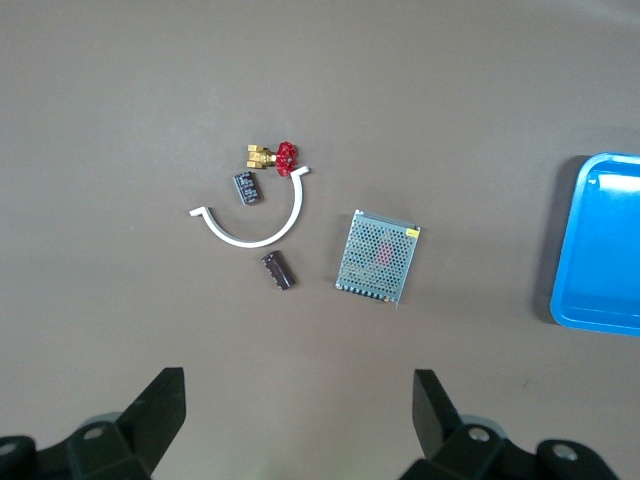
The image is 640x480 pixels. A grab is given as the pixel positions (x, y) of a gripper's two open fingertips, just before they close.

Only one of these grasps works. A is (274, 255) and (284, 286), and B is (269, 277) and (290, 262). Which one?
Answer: B

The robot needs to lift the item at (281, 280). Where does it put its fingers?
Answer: [[268, 276], [290, 262]]

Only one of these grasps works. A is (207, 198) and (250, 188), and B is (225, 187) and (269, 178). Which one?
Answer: B

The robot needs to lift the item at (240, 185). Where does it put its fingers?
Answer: [[235, 192], [263, 183]]

